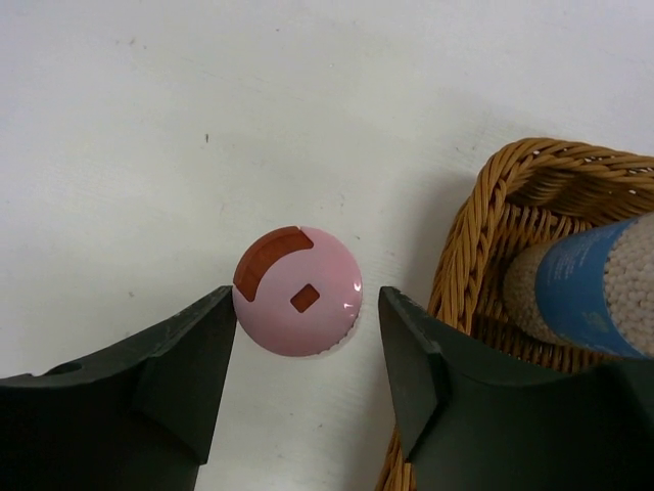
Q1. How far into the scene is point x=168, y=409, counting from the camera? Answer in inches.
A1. 3.3 inches

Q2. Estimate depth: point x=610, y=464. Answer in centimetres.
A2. 3.6 centimetres

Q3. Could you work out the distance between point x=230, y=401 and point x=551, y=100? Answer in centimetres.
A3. 28.6 centimetres

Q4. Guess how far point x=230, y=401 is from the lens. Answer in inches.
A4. 9.3 inches

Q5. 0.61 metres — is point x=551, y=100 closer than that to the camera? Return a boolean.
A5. true

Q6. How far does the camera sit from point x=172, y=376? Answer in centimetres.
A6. 8.6 centimetres

